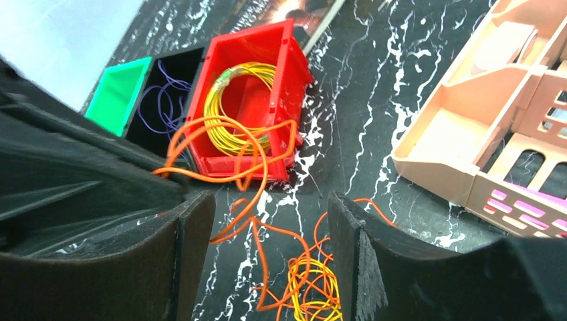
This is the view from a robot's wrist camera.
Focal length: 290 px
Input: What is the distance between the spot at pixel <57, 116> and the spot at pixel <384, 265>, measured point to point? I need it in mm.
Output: Approx. 132mm
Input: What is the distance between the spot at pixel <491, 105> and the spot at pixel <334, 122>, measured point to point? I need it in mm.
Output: Approx. 155mm
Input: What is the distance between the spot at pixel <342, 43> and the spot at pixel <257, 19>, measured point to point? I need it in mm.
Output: Approx. 170mm
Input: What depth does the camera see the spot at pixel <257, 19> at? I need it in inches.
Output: Approx. 18.7in
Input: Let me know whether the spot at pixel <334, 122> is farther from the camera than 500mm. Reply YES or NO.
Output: NO
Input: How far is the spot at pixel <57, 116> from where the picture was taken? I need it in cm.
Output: Approx. 11.6cm
